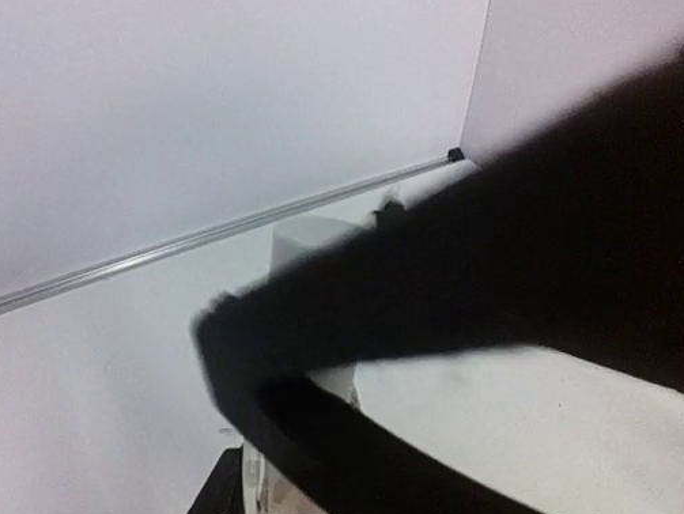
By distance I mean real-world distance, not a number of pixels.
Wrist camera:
est. distance the point at <308, 26> to the point at <380, 61> - 6 in.
estimated depth of the point at <308, 26> - 20 in.
depth order the point at <241, 150> vs the point at <630, 437> - farther - The point at <241, 150>.
